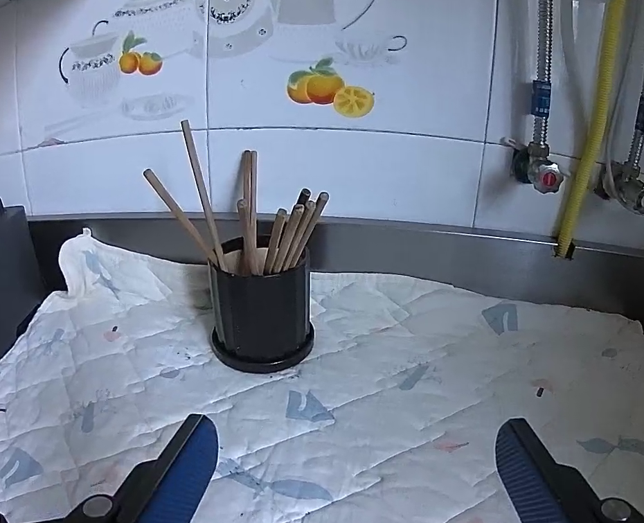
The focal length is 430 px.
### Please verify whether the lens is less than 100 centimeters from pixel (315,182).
yes

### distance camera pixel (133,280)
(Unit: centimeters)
The camera is 54.1 centimeters from pixel (133,280).

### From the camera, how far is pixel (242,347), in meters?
Roughly 0.420 meters from the viewpoint.

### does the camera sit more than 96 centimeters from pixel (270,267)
no

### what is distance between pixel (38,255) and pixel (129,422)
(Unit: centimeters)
Looks like 36.5 centimeters.

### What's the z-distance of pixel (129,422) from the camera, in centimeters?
The camera is 34.6 centimeters from pixel (129,422).

